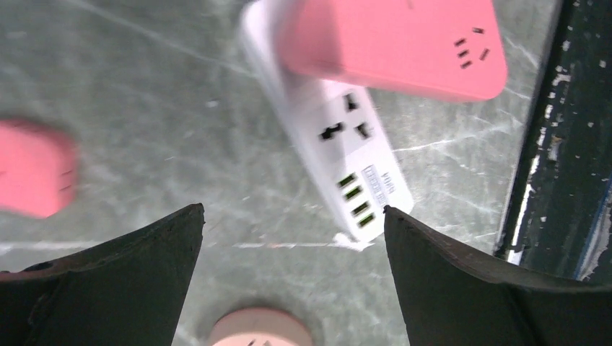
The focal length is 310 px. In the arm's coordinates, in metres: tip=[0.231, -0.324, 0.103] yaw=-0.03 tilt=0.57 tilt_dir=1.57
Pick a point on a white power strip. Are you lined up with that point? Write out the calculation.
White power strip: pixel (328, 117)
Going straight down, the gripper lands at: (300, 161)
Gap right in the picture ~ 0.018 m
Gap up in the picture ~ 0.038 m
Picture right, in the arm's axes = (cos(yaw), sin(yaw)) = (cos(-0.03), sin(-0.03)) = (1.000, -0.030)
Picture up, in the arm's axes = (-sin(yaw), cos(yaw)) = (0.030, 1.000)
Move = gap right * picture right + gap up * picture up = 0.018 * (1.000, -0.030) + 0.038 * (0.030, 1.000) = (0.019, 0.037) m
Target = tip + move = (0.231, -0.324) + (0.019, 0.037) = (0.250, -0.287) m
Length of the move = sqrt(0.019**2 + 0.037**2) = 0.042 m
Lined up (within 0.02 m)? 0.042 >= 0.02, so no
